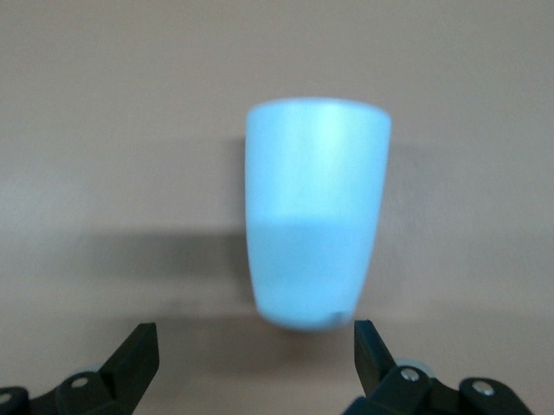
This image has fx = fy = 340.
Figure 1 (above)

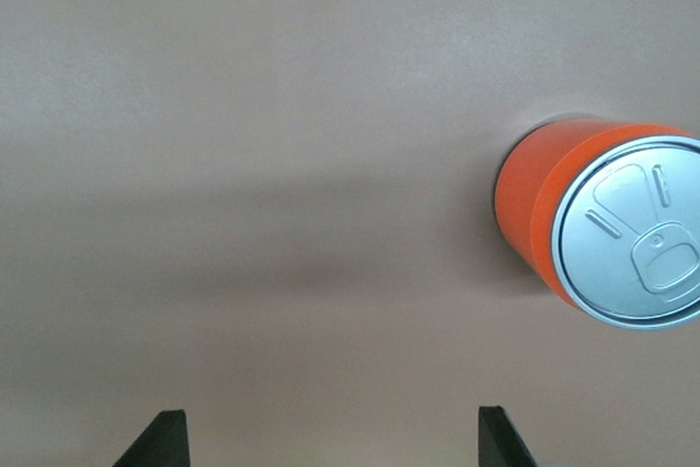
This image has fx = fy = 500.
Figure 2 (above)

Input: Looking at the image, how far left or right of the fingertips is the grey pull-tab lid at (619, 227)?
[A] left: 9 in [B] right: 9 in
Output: B
